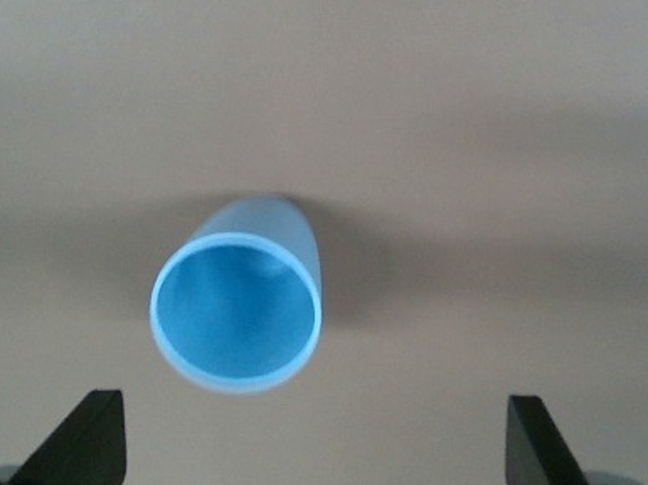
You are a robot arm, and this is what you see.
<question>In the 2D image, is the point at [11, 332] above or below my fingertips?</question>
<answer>above</answer>
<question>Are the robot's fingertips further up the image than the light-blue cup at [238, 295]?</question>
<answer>no</answer>
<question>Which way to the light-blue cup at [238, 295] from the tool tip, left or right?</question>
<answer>left</answer>
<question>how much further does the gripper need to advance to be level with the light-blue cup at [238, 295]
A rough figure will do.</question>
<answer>0.22m</answer>
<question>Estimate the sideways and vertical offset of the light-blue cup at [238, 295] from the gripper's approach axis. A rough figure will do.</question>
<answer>0.06m left, 0.04m down</answer>
